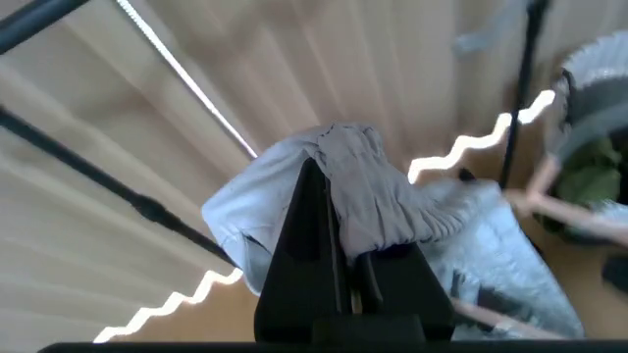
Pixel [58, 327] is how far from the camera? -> about 121.6 cm
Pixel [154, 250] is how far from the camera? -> about 108.3 cm
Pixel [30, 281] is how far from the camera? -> about 98.3 cm
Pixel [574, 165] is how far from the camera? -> about 63.2 cm
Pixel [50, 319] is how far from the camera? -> about 116.0 cm
